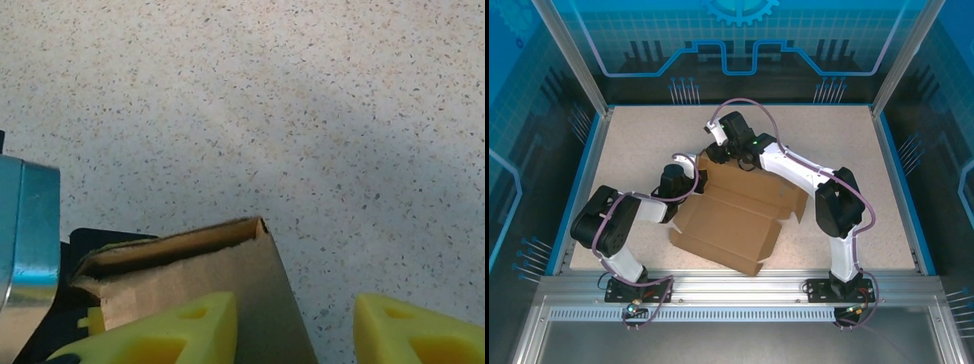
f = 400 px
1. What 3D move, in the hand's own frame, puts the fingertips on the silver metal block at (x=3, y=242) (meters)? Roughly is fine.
left by 0.07 m, then up by 0.02 m, then forward by 0.00 m
